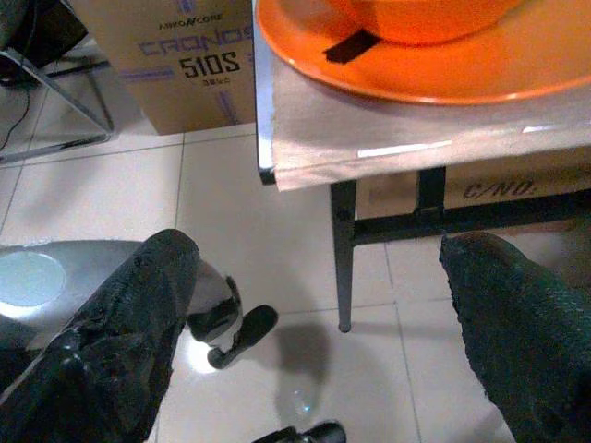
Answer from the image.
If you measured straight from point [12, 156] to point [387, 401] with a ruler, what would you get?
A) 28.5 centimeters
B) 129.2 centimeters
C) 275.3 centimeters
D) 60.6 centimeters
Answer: B
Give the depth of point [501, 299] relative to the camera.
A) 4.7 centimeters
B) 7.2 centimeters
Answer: B
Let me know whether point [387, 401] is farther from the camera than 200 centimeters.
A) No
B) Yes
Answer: A
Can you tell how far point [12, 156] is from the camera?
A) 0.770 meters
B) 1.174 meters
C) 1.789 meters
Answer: B
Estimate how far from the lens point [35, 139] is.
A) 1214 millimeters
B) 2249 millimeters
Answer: A
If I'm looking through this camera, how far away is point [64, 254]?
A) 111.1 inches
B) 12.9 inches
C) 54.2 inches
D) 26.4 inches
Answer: B
